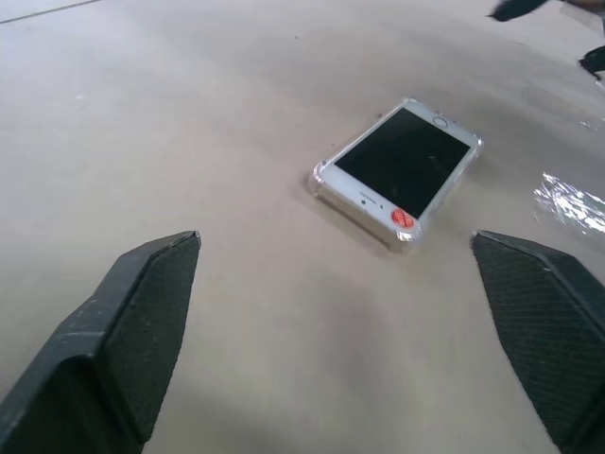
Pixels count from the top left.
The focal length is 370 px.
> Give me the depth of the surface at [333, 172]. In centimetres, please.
18.4 centimetres
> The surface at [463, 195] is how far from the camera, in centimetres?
21.4 centimetres
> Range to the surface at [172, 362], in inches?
3.1 inches
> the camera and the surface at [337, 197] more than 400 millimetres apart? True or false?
false
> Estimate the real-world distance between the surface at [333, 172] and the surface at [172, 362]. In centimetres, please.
12.6 centimetres
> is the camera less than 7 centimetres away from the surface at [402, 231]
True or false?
false
